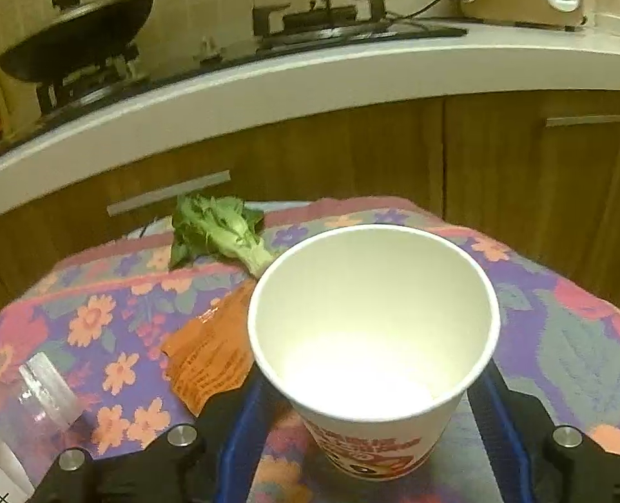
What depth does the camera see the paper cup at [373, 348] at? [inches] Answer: 5.3 in
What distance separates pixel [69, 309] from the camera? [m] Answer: 0.296 m
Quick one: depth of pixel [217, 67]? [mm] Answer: 401 mm
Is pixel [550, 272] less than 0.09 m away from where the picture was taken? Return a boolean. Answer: false
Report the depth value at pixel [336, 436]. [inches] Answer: 3.8 in
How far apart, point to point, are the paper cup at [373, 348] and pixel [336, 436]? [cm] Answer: 4.3 cm
